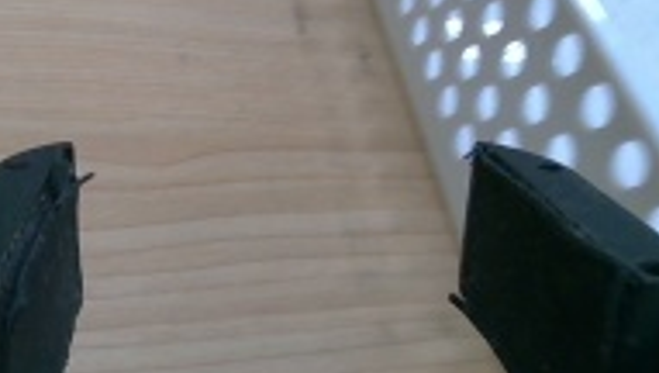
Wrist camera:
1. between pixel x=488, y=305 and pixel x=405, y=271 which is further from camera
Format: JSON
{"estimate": "pixel x=405, y=271"}
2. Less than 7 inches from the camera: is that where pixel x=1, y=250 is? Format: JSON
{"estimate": true}
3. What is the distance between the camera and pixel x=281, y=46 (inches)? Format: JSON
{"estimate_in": 10.1}
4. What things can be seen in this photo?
Black gripper fingers, a light perforated object, a wooden surface
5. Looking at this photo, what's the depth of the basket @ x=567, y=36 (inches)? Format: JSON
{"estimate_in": 6.7}
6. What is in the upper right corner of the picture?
It is a white or light grey object with a perforated side, like a plastic basket.
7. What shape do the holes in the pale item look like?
The holes look round or slightly oval.
